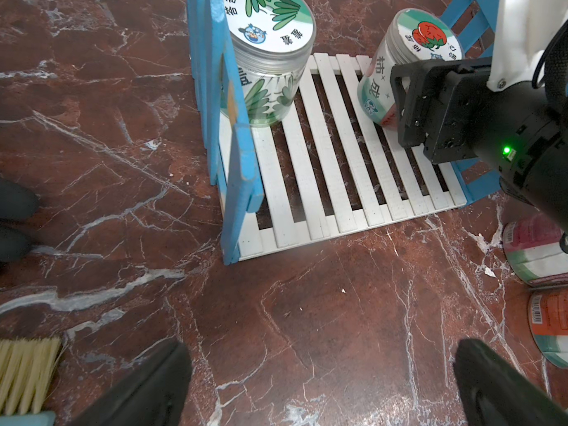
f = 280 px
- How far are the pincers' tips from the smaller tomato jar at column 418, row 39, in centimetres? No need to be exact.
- Approximately 28 cm
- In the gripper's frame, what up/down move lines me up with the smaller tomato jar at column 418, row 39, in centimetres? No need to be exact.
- 9 cm up
